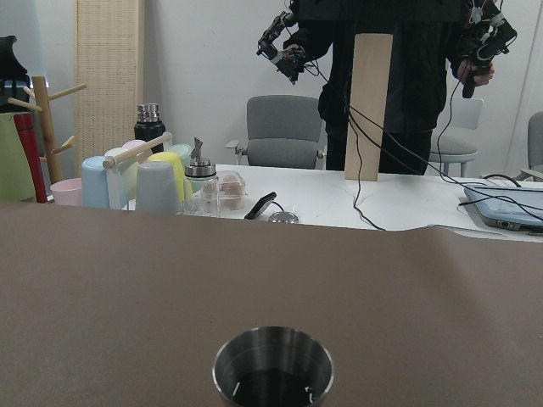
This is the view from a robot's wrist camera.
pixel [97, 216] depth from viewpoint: 23.1 inches.
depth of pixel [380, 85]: 41.6 inches.
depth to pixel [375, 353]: 12.9 inches.
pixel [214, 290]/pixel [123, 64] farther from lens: Pixel [123, 64].
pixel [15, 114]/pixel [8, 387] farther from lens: Pixel [15, 114].
